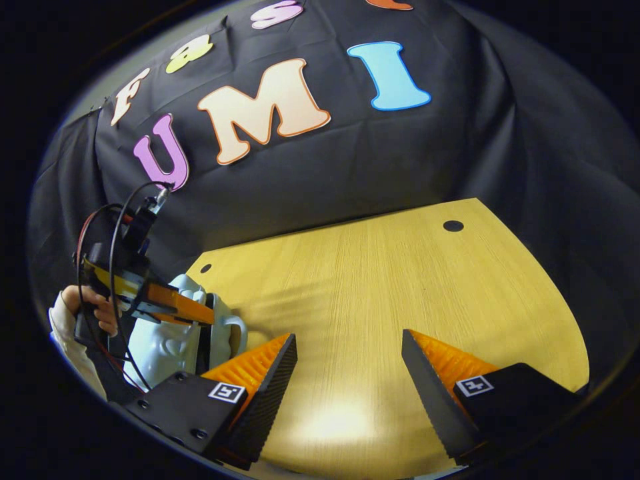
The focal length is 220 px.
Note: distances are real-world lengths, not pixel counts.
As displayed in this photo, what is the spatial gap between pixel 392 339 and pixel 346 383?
11.6 cm

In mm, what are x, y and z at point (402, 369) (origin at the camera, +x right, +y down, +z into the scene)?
(121, 227, 257)

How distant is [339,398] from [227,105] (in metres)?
0.837

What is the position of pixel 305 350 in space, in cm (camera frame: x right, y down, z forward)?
(-3.2, 22.9, 34.8)

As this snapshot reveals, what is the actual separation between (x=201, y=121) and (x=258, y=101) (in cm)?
20.5

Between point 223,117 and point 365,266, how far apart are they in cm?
64.0

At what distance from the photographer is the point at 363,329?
1.146 ft

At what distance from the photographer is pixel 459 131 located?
0.453 metres

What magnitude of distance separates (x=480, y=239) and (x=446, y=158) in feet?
0.978

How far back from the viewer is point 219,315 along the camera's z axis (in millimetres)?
405

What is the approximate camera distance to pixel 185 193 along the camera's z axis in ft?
2.132

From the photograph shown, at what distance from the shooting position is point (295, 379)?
0.975ft

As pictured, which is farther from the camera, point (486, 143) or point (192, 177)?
point (192, 177)

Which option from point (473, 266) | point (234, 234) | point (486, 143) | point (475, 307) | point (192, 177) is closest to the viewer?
point (475, 307)

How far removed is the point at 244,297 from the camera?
0.536 metres

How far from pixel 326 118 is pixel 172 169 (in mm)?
552

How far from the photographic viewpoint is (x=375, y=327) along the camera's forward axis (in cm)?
34.3

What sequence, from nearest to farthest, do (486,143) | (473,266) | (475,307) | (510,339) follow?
(510,339)
(475,307)
(473,266)
(486,143)

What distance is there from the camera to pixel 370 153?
544mm

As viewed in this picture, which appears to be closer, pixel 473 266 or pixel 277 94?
pixel 473 266

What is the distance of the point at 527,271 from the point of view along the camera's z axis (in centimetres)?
27.4

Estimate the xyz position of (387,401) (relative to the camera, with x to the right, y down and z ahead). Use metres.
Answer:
(0.089, 0.267, 0.216)

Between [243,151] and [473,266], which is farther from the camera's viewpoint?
[243,151]
